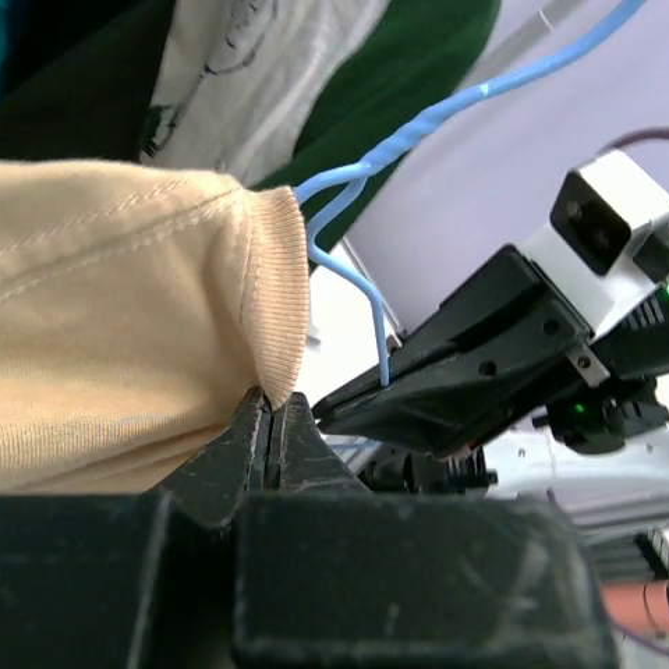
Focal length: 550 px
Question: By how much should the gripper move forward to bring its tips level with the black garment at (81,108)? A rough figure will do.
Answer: 19 cm.

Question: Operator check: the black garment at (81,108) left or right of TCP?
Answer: Left.

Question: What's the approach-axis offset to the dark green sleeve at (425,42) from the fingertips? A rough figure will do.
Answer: 22 cm.

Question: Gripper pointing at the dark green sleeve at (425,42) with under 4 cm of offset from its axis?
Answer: No.

